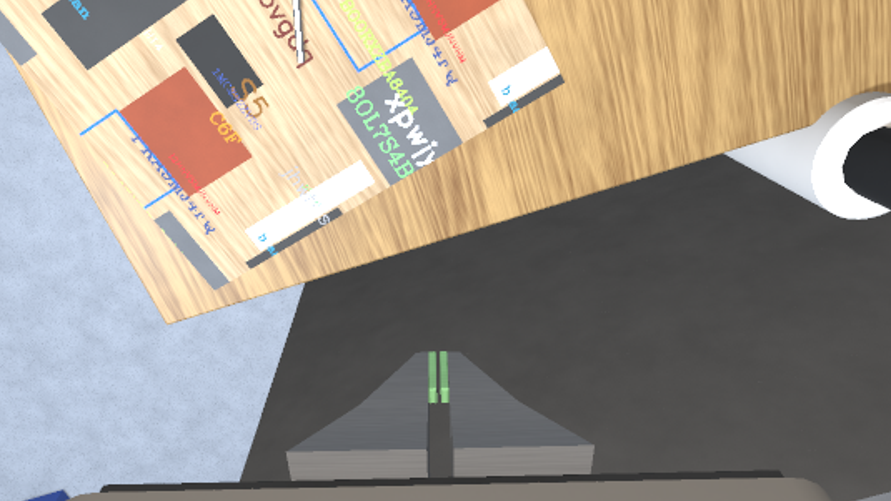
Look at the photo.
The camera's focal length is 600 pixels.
What distance is point 280,69 from the robot's fingertips? (Unit: cm) Leave out the unit.
29.9
Is 70 centimetres more than the distance from the fingertips to the driver bit at 297,4? (Y/N)
Y
Find: distance between gripper tips and point 140,29. (Unit: cm) Leave out the unit.
34.0
